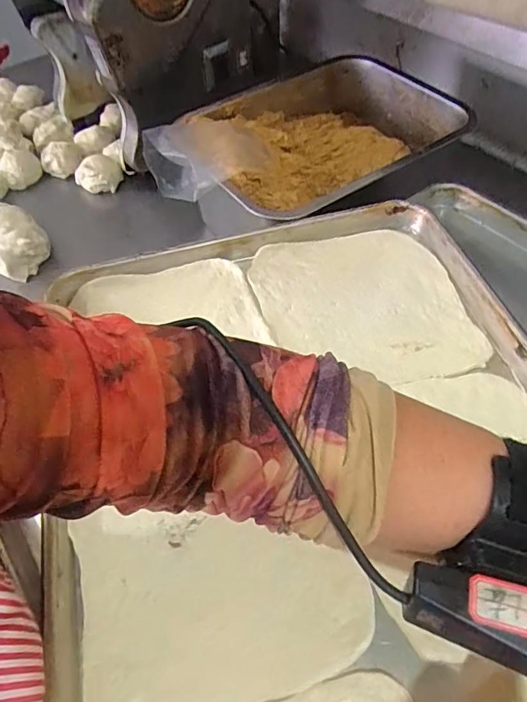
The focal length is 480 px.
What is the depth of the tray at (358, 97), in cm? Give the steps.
Edges: (221, 187), (456, 99)
Actual size ≈ 34.1 cm
Size in pixels = √((456 - 221)² + (187 - 99)²) = 251 px
Depth = focal length × actual size / size in pixels = 480 × 34.1 / 251 = 65.2 cm
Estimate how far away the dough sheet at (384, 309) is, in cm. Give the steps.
Edges: (248, 271), (492, 355)
Actual size ≈ 25.3 cm
Size in pixels = √((492 - 248)² + (355 - 271)²) = 258 px
Depth = focal length × actual size / size in pixels = 480 × 25.3 / 258 = 47.1 cm
